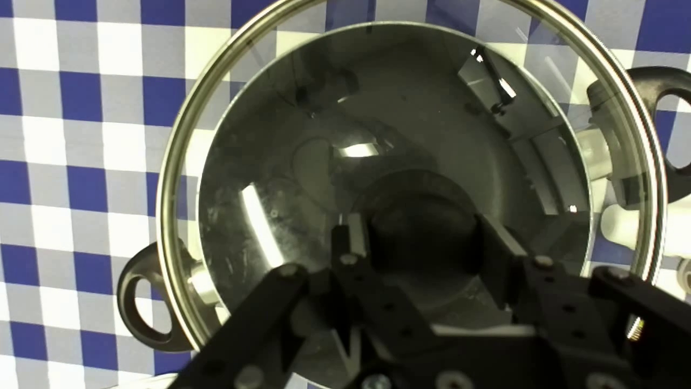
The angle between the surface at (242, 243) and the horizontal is 8 degrees.
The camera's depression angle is 76 degrees.
